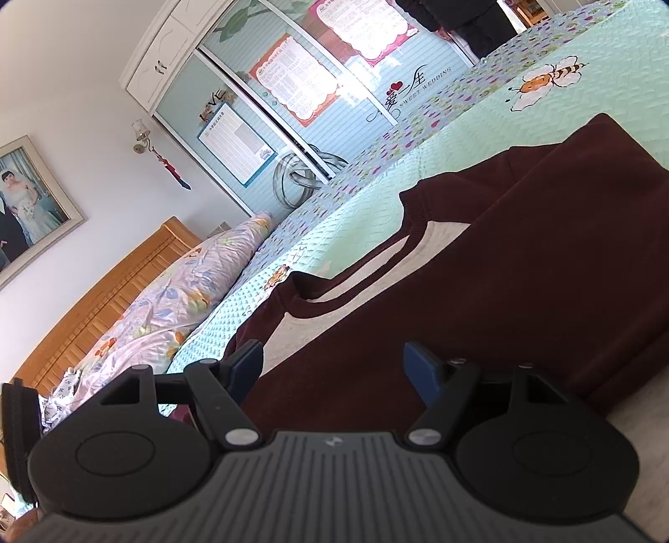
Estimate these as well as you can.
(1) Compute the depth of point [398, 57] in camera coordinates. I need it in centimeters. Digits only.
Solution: 169.4
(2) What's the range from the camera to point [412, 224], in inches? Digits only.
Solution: 9.9
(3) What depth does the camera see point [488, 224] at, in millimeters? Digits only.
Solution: 143
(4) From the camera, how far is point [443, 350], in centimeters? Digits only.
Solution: 12.6
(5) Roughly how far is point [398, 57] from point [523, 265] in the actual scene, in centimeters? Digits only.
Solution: 215.1
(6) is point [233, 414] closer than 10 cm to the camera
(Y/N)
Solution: Y
